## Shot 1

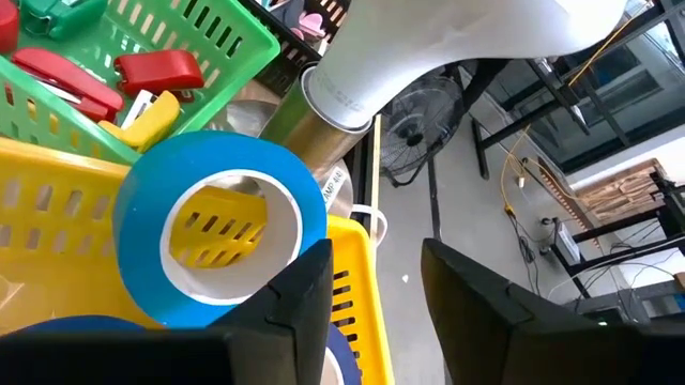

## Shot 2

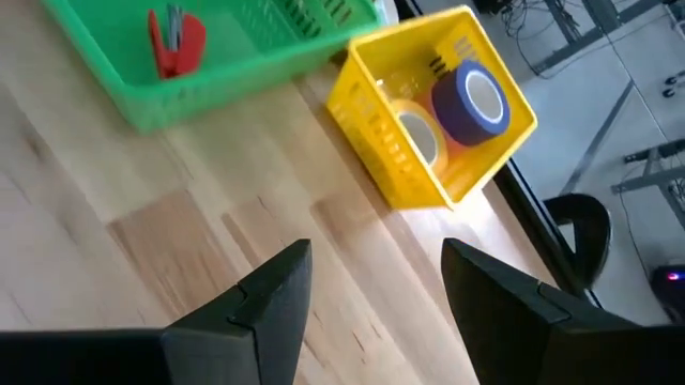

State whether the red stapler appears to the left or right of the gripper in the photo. left
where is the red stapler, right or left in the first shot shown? left
